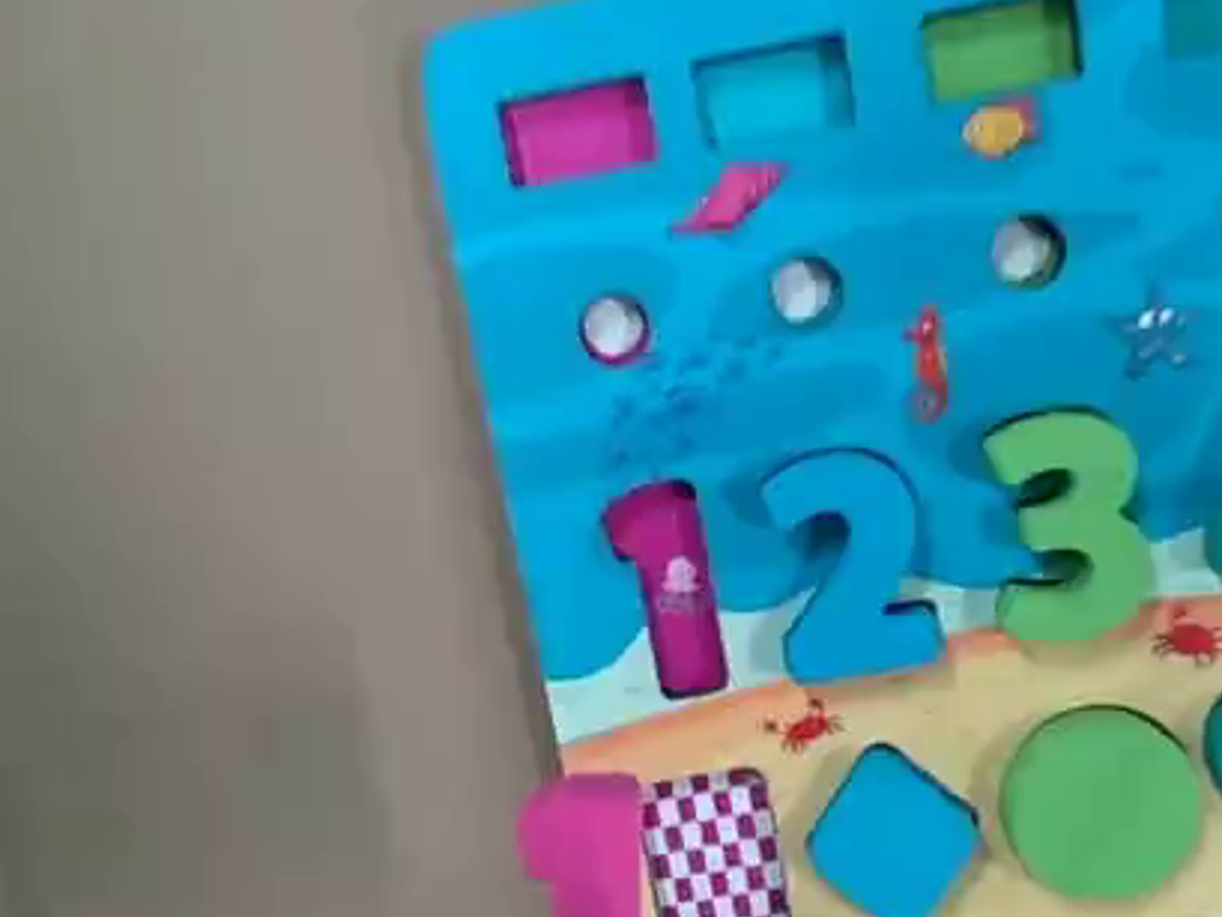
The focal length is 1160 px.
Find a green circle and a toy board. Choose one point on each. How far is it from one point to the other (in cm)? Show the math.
Green circle: pixel (1100, 796), depth ≈ 20.3 cm
Toy board: pixel (1050, 359), depth ≈ 19.5 cm
Difference in the image plane ≈ 7.5 cm
Depth difference = 20.3 - 19.5 = 0.8 cm
Distance = sqrt(difference in the image plane^2 + depth difference^2) = sqrt(7.5^2 + 0.8^2) = 7.5 cm
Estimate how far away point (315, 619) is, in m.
0.214
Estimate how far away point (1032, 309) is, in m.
0.193
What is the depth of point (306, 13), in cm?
19.4
